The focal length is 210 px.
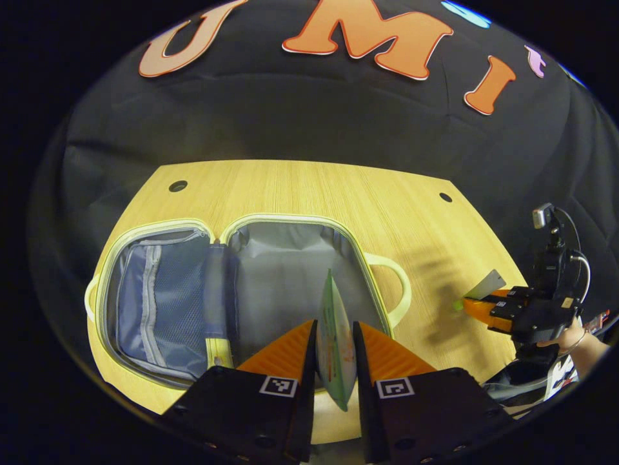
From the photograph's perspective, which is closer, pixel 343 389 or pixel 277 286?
pixel 343 389

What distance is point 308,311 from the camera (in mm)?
301

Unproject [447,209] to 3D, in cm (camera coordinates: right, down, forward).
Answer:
(44.3, -8.8, 55.8)

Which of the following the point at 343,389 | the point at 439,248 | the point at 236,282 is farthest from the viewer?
the point at 439,248

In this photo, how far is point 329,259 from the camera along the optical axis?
0.372 meters

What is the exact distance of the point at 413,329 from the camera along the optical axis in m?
0.283

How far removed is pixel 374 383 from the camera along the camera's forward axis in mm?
59

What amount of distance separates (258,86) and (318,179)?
0.343 metres

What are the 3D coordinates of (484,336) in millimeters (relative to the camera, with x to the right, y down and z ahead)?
(359, 252, 262)

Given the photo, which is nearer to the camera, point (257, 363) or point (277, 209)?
point (257, 363)

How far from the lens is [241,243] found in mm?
347

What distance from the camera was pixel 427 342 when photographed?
0.866 feet

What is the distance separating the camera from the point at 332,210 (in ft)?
1.557

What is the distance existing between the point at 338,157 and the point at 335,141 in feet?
0.216

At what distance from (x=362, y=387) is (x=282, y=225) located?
12.30 inches

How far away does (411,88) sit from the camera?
342 millimetres

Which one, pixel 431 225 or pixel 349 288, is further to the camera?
pixel 431 225

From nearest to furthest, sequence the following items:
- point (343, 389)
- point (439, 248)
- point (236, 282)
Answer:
point (343, 389) < point (236, 282) < point (439, 248)

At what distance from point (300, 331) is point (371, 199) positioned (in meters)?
0.472

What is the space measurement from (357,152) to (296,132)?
0.632 feet

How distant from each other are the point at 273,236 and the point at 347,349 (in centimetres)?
29.2

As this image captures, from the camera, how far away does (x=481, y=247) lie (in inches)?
18.04

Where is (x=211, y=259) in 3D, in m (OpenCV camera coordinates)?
(-0.138, 0.041, 0.266)
